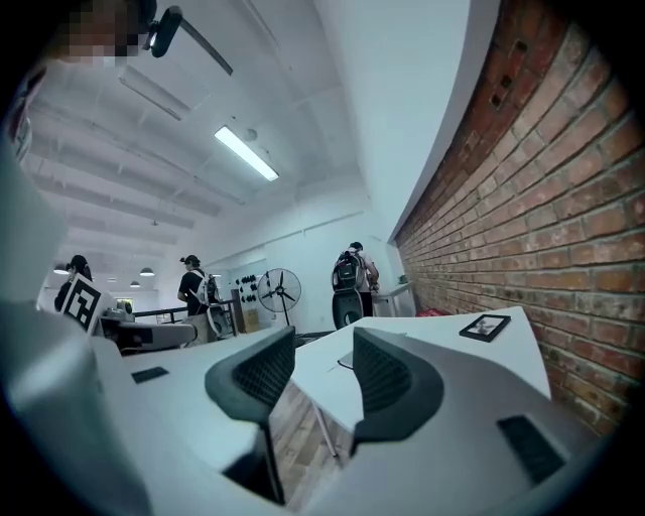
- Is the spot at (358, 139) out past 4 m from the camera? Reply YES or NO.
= NO
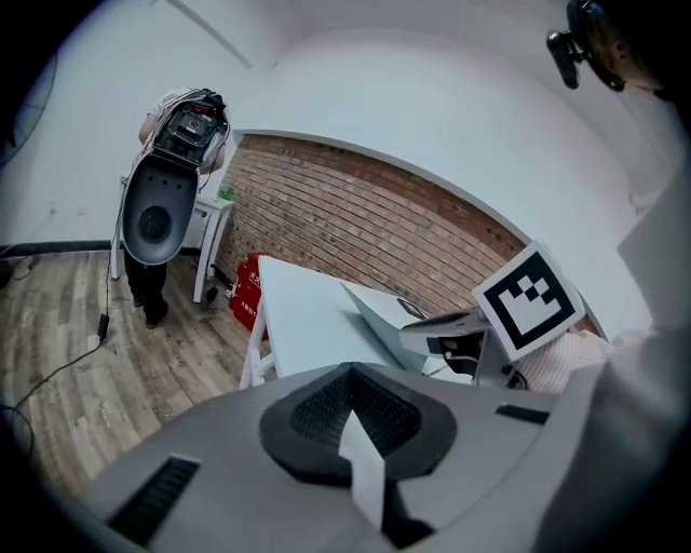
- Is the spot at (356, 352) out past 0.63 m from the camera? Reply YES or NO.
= NO
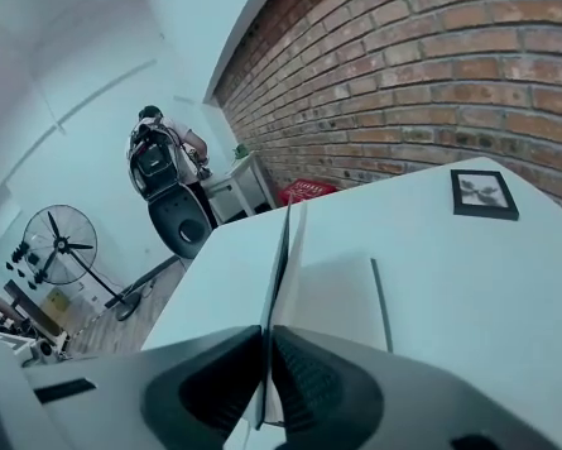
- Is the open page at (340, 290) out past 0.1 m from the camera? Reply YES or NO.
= YES
